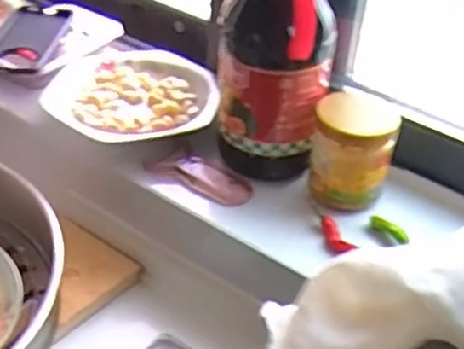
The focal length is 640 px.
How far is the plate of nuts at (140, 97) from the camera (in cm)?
75.5
